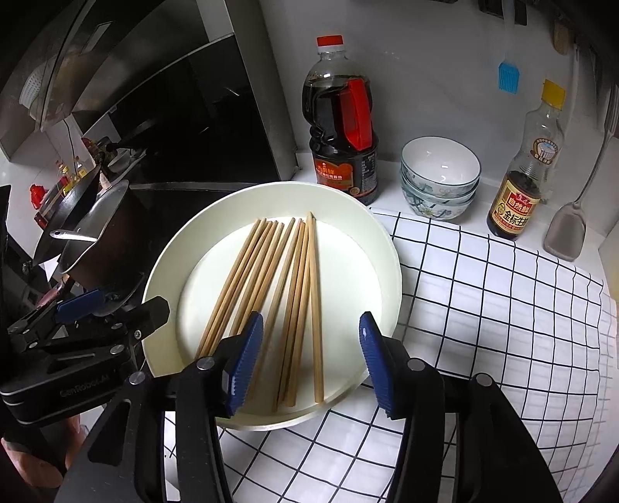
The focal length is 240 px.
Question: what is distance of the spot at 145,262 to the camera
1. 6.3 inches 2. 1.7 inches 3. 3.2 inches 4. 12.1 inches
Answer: 4

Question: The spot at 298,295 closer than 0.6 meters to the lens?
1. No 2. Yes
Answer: 2

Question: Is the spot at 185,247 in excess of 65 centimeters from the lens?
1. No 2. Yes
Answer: 1

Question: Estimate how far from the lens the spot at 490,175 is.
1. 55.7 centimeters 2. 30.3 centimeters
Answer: 2

